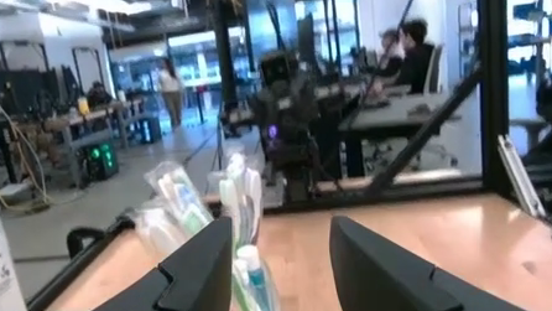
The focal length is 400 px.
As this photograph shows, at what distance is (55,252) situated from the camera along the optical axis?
9.141 ft

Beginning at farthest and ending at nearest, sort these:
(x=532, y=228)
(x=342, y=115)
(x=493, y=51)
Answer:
1. (x=342, y=115)
2. (x=493, y=51)
3. (x=532, y=228)

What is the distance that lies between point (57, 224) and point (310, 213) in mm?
3296

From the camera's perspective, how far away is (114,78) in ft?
18.07

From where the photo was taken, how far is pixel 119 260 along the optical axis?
65.0 cm

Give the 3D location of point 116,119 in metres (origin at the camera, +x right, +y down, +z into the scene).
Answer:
(-2.255, -0.509, 5.509)

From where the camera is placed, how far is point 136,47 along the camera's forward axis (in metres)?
5.56

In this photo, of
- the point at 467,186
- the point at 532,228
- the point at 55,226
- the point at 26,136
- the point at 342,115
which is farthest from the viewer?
the point at 26,136

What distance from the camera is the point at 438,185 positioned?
2.629 ft

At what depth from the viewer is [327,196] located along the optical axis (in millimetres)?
792

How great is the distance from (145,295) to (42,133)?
5266mm

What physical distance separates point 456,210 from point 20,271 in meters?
2.82

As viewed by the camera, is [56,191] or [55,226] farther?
[56,191]

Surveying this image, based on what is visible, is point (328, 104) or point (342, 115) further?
point (342, 115)

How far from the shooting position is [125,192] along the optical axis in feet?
13.47

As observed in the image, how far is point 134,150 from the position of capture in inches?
224.01

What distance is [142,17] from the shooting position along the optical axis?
5584 millimetres

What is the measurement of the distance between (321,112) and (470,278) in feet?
0.98

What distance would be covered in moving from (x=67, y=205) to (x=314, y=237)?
392.9 cm

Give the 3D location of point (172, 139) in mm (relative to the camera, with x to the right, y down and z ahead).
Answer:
(-1516, -235, 5762)

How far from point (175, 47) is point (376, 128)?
15.979 feet

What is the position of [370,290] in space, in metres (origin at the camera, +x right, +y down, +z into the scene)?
(0.019, 0.027, 0.081)

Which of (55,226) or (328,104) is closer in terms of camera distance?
(328,104)
